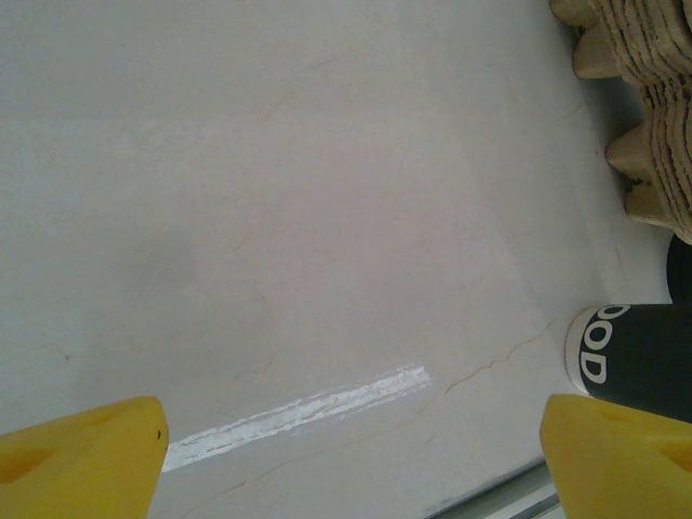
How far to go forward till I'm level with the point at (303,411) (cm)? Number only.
8.7
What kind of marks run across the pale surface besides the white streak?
Thin brownish crack-like lines
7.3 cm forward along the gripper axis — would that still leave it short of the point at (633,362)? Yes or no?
Yes
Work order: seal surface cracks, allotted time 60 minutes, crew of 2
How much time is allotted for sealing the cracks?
60 minutes
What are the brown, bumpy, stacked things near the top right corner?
They look like a stack of cardboard egg cartons or trays.
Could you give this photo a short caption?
Yellow gripper tips over a cracked pale surface
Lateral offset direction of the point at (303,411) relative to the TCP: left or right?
left
